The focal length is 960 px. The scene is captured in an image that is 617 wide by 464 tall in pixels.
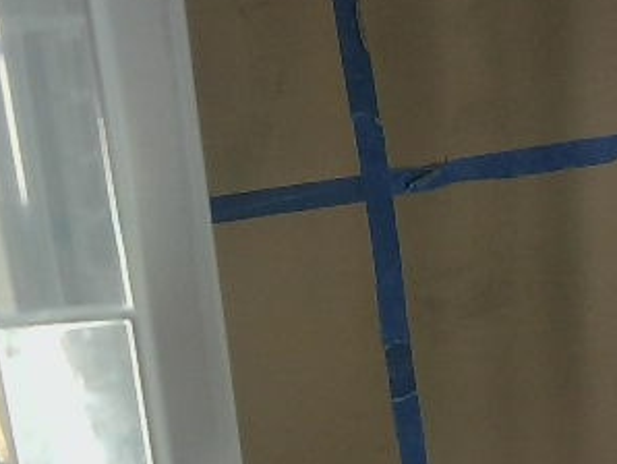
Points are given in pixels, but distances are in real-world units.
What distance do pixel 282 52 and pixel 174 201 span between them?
0.512 ft

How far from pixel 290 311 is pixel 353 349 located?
0.028m

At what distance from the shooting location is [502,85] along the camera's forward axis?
0.332 metres

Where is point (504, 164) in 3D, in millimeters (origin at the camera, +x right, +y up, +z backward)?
(70, 24, -340)

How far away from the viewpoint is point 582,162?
340 millimetres

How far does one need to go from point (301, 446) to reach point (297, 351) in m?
0.040

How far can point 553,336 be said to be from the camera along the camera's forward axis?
0.359 meters

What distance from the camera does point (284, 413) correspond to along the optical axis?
0.368 metres

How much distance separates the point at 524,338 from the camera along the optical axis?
0.359 meters

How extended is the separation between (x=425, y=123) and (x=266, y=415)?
0.127 m

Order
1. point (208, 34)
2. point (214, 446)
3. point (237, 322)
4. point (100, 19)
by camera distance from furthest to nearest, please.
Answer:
point (237, 322)
point (208, 34)
point (214, 446)
point (100, 19)

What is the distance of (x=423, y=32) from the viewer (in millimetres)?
327

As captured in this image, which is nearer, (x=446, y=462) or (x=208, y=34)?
(x=208, y=34)

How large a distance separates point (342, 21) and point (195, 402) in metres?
0.168

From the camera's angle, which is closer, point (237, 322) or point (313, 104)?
point (313, 104)

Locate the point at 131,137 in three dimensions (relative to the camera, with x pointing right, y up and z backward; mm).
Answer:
(-31, 16, -165)

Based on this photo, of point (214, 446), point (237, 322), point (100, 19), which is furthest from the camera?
point (237, 322)

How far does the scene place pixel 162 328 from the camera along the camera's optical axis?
0.189m

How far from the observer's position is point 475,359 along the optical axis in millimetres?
362

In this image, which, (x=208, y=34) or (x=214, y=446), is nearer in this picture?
(x=214, y=446)

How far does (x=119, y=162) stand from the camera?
16.8 cm

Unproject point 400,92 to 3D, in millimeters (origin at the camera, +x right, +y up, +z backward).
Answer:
(32, 49, -333)

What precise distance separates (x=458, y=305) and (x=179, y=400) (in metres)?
0.182
